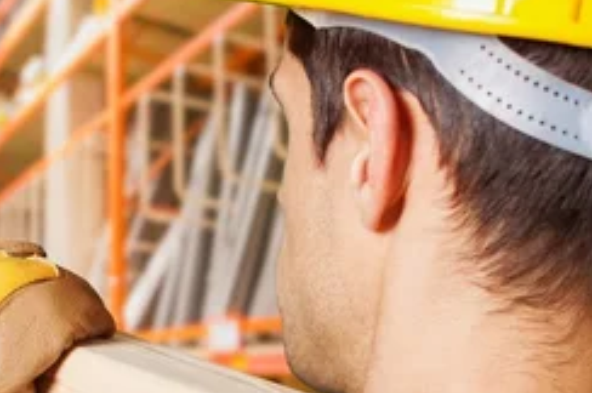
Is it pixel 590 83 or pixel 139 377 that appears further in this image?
pixel 590 83

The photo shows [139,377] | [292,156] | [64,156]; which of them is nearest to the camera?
[139,377]

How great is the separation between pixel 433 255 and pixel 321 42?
9.9 inches

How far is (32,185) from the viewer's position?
4803 millimetres

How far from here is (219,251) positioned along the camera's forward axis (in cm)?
318

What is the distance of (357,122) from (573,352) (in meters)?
0.29

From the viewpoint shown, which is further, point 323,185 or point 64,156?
point 64,156

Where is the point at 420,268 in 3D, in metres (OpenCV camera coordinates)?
(0.11, 0.07, 0.73)

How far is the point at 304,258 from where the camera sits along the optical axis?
0.81 metres

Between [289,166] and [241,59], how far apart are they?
3042 millimetres

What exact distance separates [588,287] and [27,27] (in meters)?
5.07

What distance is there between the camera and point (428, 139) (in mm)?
744

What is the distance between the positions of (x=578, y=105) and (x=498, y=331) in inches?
8.0

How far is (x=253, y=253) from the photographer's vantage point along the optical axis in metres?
3.05

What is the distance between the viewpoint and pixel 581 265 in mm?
733

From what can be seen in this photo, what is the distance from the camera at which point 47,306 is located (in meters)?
0.58

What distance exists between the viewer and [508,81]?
2.35 feet

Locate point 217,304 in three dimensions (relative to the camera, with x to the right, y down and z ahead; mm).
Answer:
(-324, 442, 3051)

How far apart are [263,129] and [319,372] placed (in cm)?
240

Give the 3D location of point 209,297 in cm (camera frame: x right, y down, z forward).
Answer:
(-36, 42, 313)

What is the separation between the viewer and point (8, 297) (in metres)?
0.58

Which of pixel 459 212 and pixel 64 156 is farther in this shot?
pixel 64 156

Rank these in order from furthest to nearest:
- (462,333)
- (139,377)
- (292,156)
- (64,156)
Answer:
(64,156), (292,156), (462,333), (139,377)
